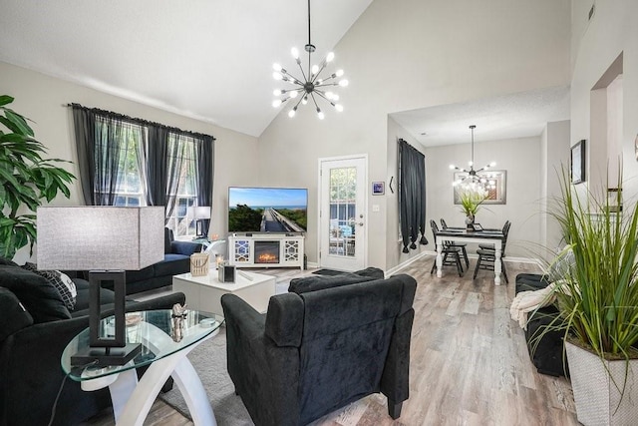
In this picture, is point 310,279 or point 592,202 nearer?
point 310,279

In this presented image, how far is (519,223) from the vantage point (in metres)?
6.55

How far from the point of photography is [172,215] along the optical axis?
5.11m

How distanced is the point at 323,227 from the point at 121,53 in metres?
4.01

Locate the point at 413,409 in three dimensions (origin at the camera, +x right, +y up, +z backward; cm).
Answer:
(56, -117, -181)

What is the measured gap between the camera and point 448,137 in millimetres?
6508

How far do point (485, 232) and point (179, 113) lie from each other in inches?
220

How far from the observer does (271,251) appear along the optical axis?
5.69 meters

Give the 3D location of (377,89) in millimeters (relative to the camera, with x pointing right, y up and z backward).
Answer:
(980, 2077, -5094)

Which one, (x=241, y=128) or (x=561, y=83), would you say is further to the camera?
(x=241, y=128)

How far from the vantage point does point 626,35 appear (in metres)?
2.20

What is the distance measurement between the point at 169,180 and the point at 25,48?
87.5 inches

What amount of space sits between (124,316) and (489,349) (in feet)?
8.95

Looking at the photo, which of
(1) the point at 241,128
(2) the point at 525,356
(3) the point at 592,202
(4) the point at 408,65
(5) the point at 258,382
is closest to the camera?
(5) the point at 258,382

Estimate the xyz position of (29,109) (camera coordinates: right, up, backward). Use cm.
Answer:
(-338, 121, -353)

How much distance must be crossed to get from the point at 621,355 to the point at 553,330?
2.10 feet

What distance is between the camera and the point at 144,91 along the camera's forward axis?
14.7 ft

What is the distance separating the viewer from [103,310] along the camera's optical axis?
1920 millimetres

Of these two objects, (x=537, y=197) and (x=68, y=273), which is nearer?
(x=68, y=273)

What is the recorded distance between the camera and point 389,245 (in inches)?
205

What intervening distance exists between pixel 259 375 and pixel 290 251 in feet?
14.0

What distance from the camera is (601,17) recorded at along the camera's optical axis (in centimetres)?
271

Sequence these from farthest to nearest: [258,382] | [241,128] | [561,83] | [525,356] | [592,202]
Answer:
1. [241,128]
2. [561,83]
3. [592,202]
4. [525,356]
5. [258,382]
